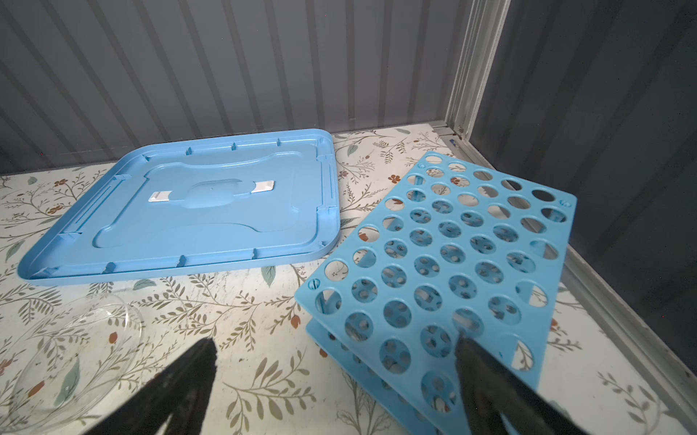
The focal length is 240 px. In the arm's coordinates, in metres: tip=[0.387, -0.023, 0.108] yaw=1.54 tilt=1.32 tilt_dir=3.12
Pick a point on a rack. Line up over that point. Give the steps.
Rack: at (445, 263)
Spot straight below the gripper: (340, 416)
Error right in the picture ≈ 0.074 m
Error up in the picture ≈ 0.065 m
Picture right, in the arm's axes = (cos(yaw), sin(yaw)) = (cos(1.54), sin(1.54)) = (0.031, 1.000)
Picture up, in the arm's axes = (-sin(yaw), cos(yaw)) = (-1.000, 0.031)
Move = error right × picture right + error up × picture up = 0.074 × (0.031, 1.000) + 0.065 × (-1.000, 0.031) = (-0.063, 0.076) m
Target = tip + move = (0.387, -0.023) + (-0.063, 0.076) = (0.324, 0.053) m
Distance to move = √((-0.063)² + 0.076²) = 0.099 m
Lined up before moving (within 0.02 m)? 0.099 ≥ 0.02, so no
